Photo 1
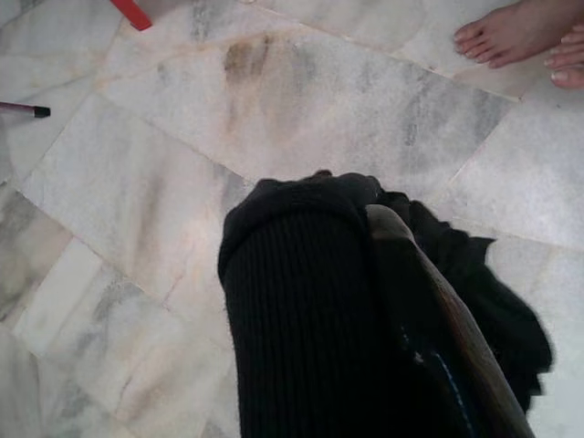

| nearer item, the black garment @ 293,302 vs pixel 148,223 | black garment @ 293,302 |
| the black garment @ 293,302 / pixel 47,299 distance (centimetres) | 104 |
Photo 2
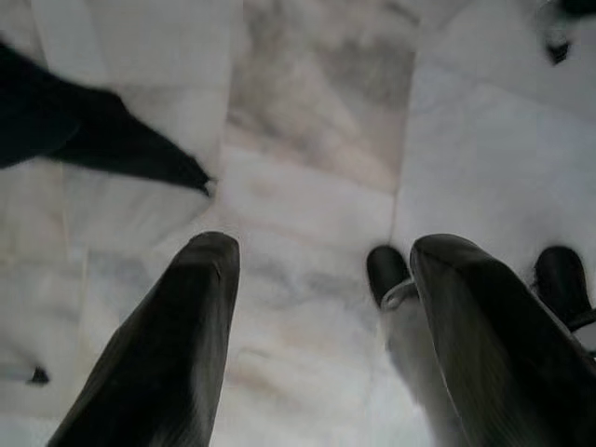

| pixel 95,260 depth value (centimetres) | 71 |
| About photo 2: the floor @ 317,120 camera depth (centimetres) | 65 |
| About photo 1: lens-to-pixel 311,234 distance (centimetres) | 7 |
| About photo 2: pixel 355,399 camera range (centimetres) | 65 |
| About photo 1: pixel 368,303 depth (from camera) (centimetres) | 6 |
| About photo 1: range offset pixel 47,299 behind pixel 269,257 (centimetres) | 83 |
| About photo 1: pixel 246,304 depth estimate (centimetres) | 7 |
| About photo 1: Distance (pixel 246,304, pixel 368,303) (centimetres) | 2 |
